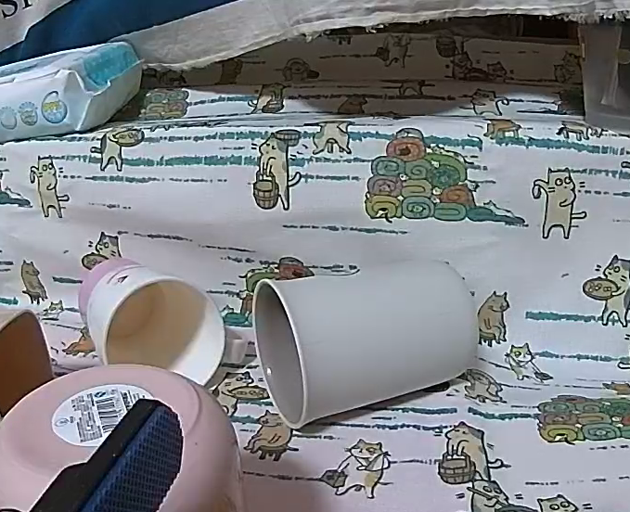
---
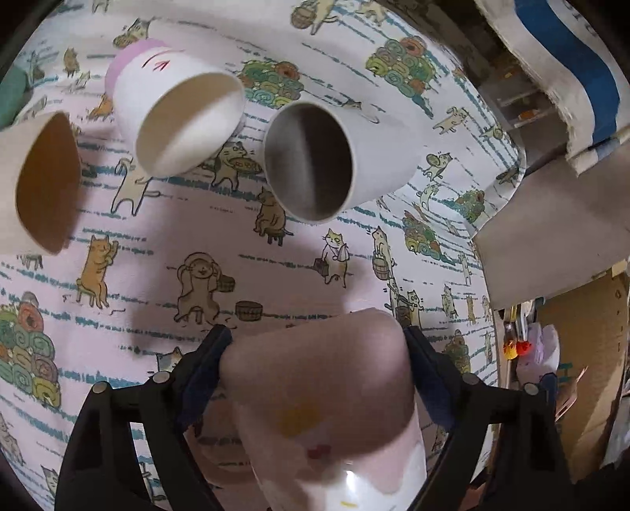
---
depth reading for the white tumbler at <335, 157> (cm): 19.1
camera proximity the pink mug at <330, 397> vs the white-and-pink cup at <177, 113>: pink mug
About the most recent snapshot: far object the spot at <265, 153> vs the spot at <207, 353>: spot at <265, 153>
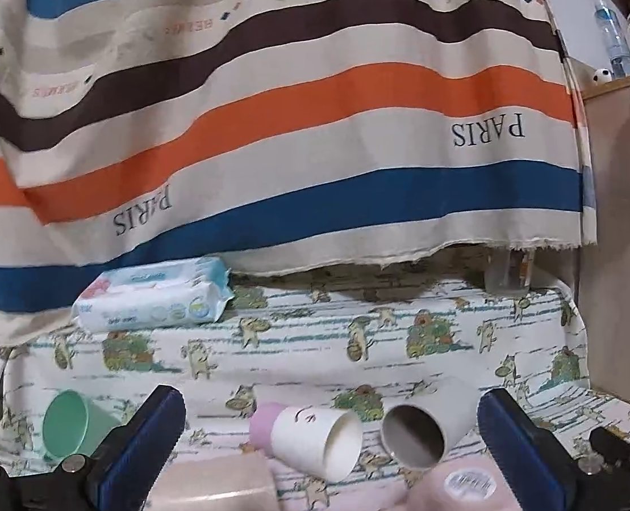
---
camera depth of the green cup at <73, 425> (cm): 32.4
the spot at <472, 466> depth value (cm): 18.8
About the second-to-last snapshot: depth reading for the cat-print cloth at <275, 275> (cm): 15.6
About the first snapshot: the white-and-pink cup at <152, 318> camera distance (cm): 36.9
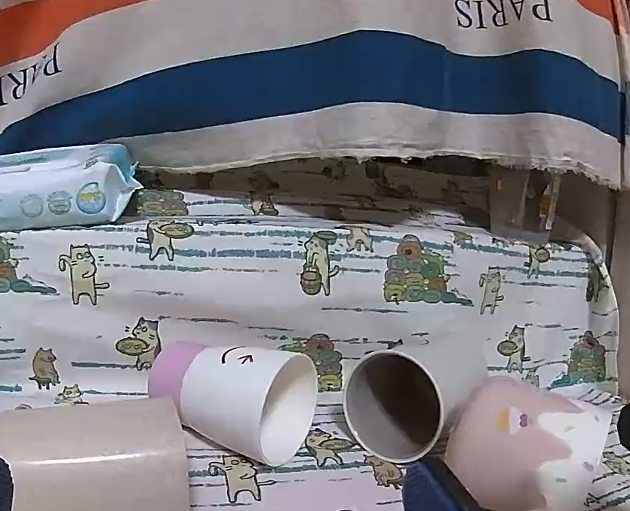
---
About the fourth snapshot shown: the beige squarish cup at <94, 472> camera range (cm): 18.1
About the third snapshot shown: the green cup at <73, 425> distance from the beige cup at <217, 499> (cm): 26.0
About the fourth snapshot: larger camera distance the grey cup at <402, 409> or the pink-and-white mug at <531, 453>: grey cup
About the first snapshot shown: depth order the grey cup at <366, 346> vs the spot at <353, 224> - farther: spot at <353, 224>
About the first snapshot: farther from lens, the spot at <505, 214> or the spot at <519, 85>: spot at <519, 85>
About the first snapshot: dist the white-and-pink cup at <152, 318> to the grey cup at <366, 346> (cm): 15.9
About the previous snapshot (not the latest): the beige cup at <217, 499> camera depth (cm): 21.2
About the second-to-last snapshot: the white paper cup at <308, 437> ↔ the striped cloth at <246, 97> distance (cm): 40.9
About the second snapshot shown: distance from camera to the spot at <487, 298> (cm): 32.7
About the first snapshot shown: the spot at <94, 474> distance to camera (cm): 8.8
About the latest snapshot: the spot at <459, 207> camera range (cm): 59.1
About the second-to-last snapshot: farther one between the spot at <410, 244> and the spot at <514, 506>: spot at <410, 244>
